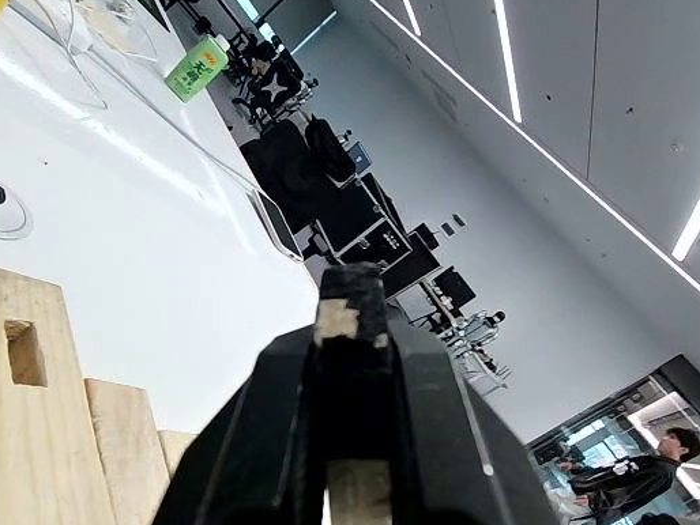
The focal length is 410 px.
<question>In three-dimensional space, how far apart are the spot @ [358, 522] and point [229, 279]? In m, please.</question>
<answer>The real-world distance between the spot @ [358, 522] and point [229, 279] is approximately 0.435 meters.</answer>
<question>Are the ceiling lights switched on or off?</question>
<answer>Switched on</answer>
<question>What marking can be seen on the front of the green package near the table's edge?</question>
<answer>It has large white characters printed on it, with a small orange mark above them.</answer>
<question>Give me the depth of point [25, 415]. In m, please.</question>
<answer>Along the camera's viewing axis, point [25, 415] is 0.167 meters out.</answer>
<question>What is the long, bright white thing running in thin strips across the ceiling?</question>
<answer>Strip lights</answer>
